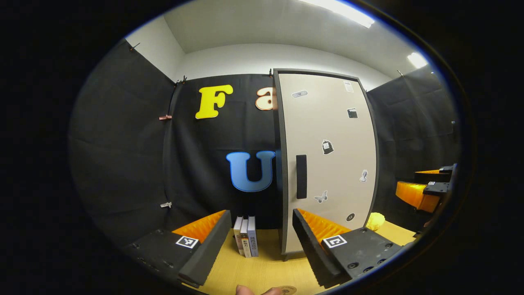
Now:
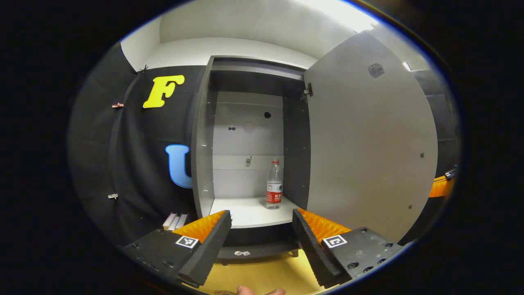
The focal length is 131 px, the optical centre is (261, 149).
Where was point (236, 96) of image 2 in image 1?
hidden
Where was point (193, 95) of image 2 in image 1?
[246, 104]
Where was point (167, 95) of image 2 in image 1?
[219, 105]
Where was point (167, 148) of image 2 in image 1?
[228, 156]
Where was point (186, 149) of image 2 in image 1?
[248, 155]
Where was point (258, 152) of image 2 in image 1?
hidden
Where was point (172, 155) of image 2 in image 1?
[233, 162]
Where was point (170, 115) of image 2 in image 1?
[226, 124]
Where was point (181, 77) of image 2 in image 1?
[229, 86]
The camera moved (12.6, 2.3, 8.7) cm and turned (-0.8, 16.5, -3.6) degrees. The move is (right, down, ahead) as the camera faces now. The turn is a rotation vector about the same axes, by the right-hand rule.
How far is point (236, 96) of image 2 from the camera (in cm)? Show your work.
Same point in image 1: hidden, so can't triangulate
Estimated depth ≈ 64.9 cm
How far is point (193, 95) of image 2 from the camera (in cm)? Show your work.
Same point in image 1: (246, 104)
Lens distortion: too large to triangulate
Estimated depth ≈ 72.3 cm
